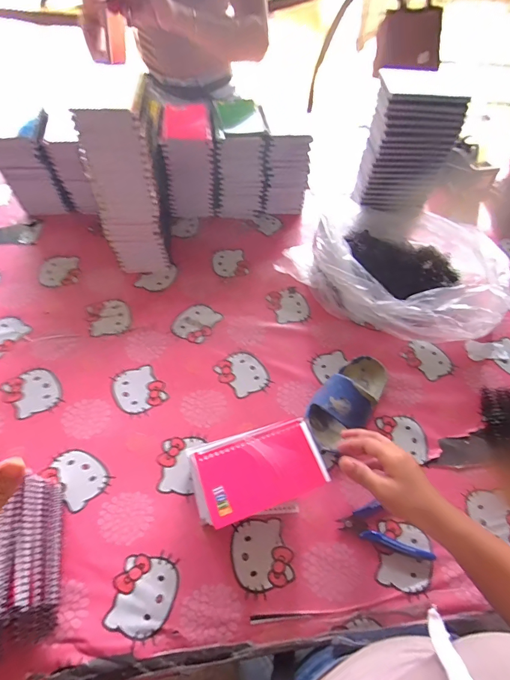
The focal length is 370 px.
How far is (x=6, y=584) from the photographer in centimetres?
32.8

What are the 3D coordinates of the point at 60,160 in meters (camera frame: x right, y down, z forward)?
(-0.368, -0.339, 0.713)

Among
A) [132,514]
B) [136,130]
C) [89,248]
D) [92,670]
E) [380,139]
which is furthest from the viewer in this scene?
[89,248]

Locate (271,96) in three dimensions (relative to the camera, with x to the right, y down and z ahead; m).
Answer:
(0.080, -1.174, 1.792)

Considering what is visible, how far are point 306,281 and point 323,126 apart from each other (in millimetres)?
1434

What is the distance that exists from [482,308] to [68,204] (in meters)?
0.825

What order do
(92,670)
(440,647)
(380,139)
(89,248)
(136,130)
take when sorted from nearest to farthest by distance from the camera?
(440,647) → (92,670) → (136,130) → (380,139) → (89,248)

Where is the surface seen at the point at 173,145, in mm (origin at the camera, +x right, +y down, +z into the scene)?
(-148, -355, 681)

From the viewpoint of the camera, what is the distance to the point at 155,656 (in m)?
0.390

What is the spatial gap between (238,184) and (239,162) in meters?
0.048

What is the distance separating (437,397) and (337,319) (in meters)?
0.210

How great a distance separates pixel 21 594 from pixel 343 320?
0.566 meters

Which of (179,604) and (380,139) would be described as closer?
(179,604)

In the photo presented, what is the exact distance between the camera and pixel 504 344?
2.149ft

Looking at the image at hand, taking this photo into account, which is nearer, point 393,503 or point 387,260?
point 393,503

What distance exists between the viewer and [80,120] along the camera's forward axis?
20.10 inches

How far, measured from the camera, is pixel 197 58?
1.019 metres

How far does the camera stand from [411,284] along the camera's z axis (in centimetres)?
67.8

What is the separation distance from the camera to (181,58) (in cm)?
102.1

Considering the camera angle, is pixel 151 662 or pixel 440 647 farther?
pixel 151 662

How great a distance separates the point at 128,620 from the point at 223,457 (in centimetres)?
20.9

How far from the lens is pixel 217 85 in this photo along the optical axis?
3.587ft

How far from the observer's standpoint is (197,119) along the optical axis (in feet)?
2.294
